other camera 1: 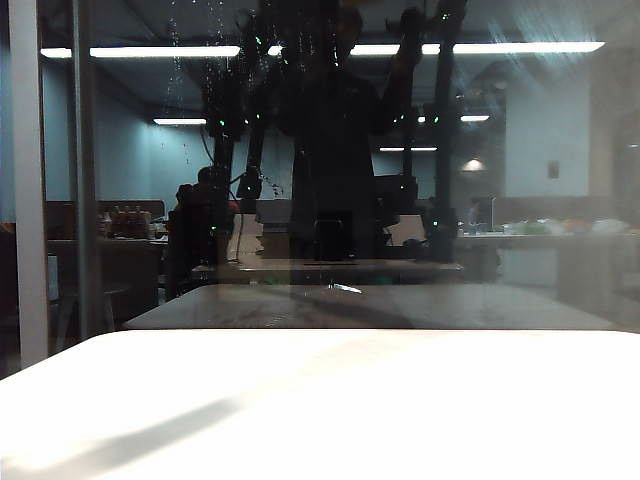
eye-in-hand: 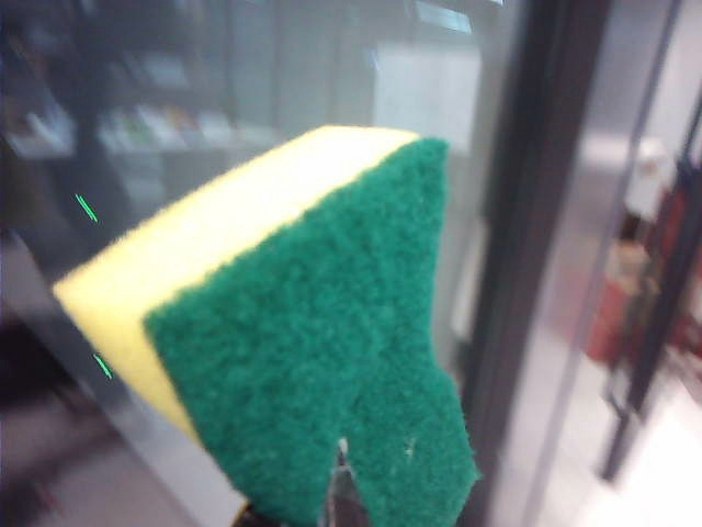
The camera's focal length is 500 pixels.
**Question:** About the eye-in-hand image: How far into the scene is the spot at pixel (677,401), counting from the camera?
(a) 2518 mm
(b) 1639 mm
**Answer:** a

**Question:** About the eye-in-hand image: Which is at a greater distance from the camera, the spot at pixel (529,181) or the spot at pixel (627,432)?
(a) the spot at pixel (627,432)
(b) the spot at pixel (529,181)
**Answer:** a

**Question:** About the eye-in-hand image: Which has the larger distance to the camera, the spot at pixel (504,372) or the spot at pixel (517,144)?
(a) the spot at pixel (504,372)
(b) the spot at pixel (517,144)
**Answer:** a

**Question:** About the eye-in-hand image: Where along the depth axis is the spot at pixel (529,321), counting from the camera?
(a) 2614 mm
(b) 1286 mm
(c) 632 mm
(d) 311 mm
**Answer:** c

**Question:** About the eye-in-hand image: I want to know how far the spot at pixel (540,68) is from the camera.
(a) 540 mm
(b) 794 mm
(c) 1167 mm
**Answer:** a

